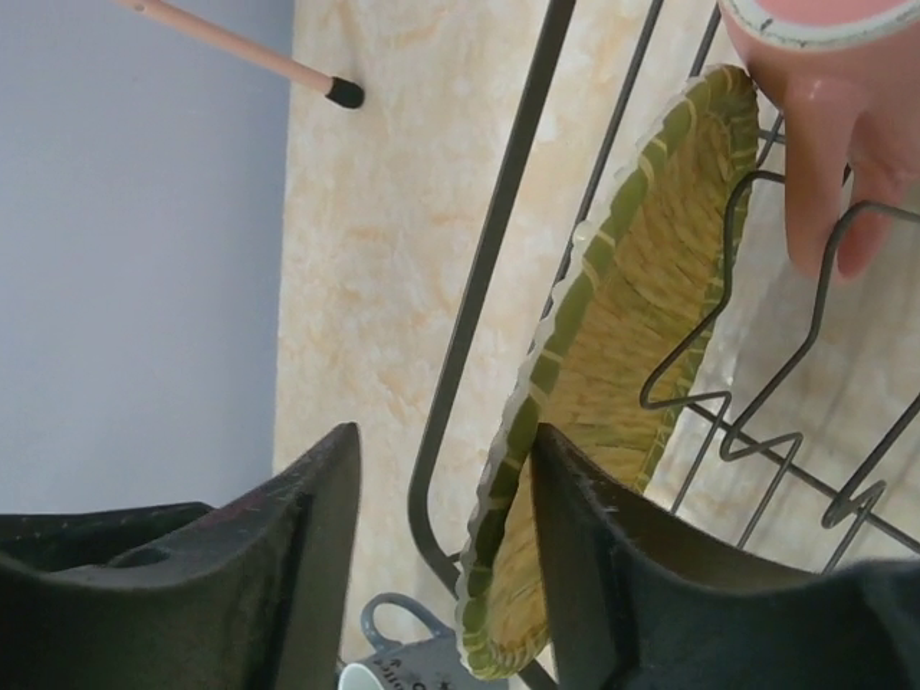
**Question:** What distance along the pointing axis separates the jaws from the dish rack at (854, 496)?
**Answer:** 2.8 centimeters.

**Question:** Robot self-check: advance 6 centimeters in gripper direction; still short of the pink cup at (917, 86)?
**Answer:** No.

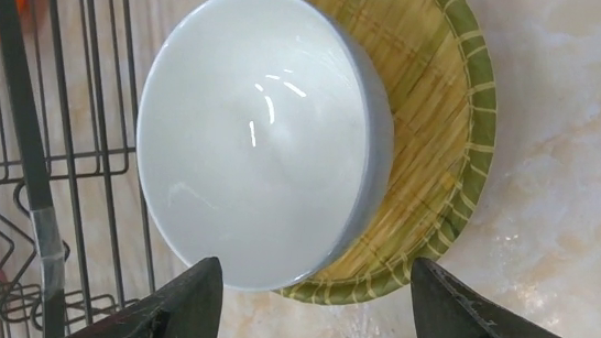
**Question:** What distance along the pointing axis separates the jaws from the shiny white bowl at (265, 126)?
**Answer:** 9.3 centimeters.

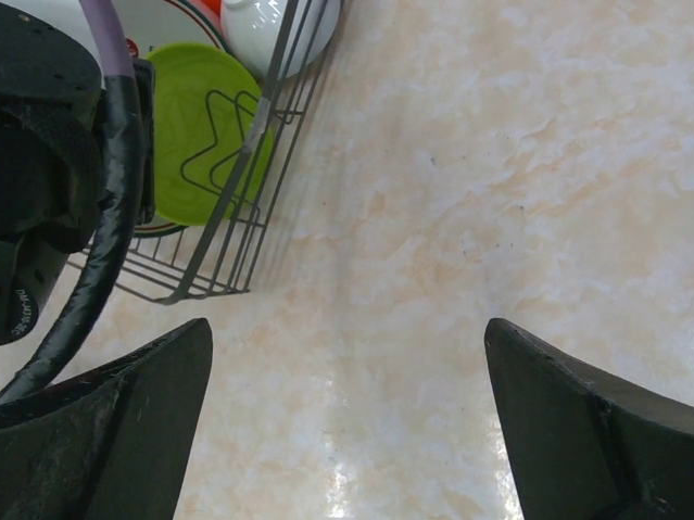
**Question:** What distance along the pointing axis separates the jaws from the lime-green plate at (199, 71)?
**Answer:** 28.9 centimeters.

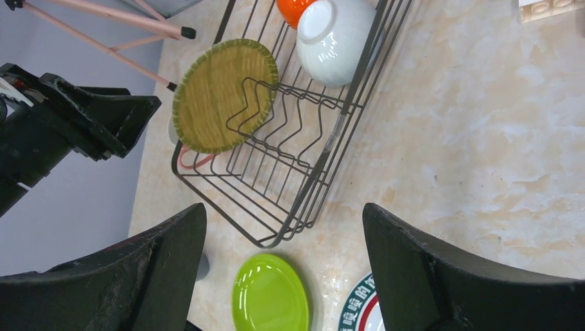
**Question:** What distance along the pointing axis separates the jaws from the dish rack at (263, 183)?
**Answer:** 22.0 centimeters.

